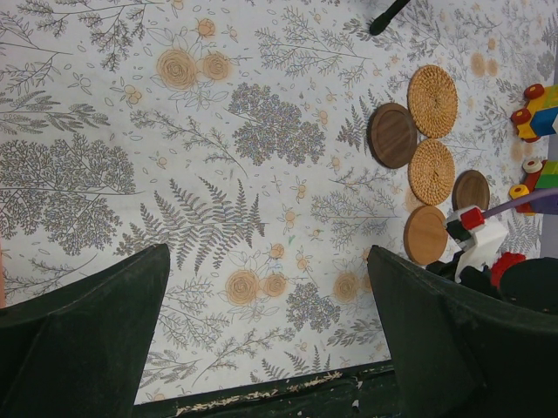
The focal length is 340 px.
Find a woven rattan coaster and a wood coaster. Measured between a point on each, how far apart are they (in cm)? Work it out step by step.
Woven rattan coaster: pixel (432, 93), depth ≈ 50.3 cm
Wood coaster: pixel (392, 138), depth ≈ 46.7 cm
Offset in the image plane ≈ 10.5 cm
Depth offset = 50.3 - 46.7 = 3.6 cm
Straight-line distance = sqrt(offset in the image plane^2 + depth offset^2) = sqrt(10.5^2 + 3.6^2) = 11.1 cm
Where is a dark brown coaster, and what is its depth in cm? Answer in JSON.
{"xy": [472, 191], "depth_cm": 55.3}
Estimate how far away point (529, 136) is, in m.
0.599
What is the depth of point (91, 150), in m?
0.307
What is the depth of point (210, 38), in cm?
35.3
